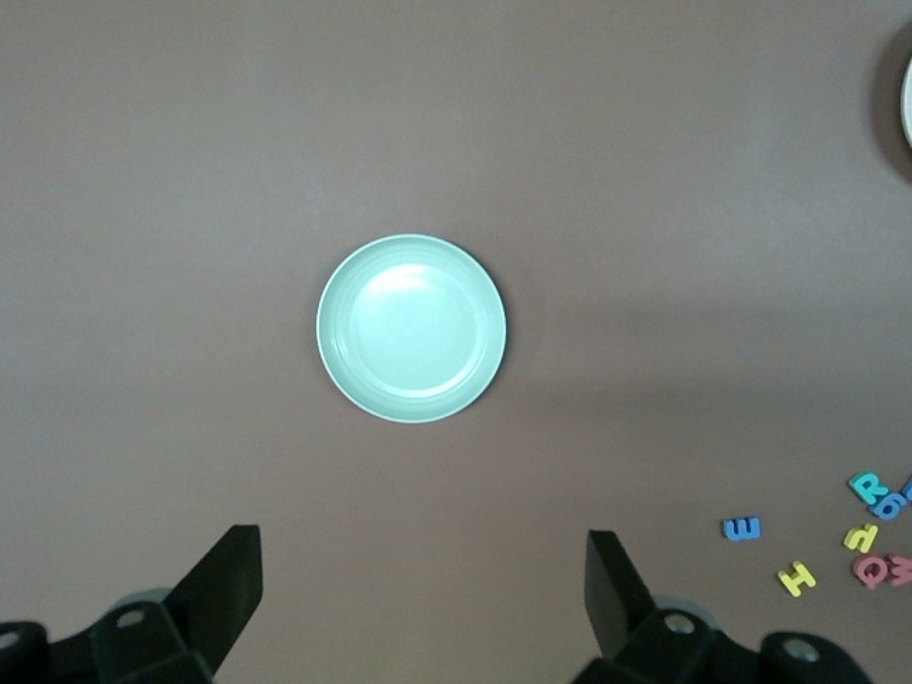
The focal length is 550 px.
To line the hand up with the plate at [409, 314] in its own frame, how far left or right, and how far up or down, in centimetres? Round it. 5 cm to the left, 6 cm up
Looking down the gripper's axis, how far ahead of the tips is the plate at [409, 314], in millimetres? 442 mm
